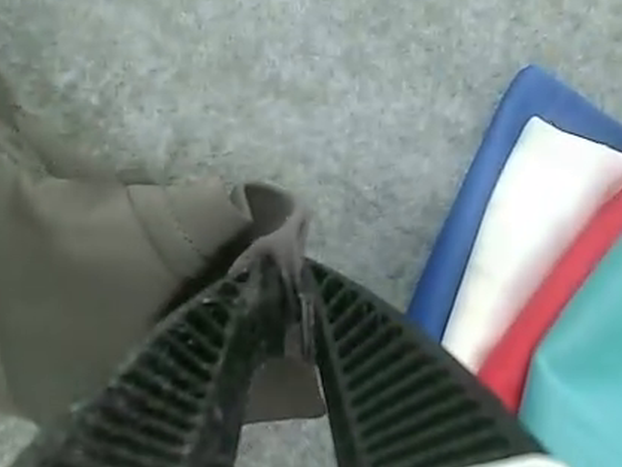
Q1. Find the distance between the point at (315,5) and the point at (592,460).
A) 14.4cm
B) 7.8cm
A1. A

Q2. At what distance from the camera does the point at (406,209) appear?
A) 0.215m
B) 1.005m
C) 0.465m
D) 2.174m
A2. A

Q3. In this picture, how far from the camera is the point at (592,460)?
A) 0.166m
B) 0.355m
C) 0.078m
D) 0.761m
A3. A

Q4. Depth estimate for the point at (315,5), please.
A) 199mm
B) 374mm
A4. A

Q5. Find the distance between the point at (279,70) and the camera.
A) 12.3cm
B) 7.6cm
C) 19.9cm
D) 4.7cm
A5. C

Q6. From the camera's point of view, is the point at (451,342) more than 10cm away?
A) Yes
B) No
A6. A

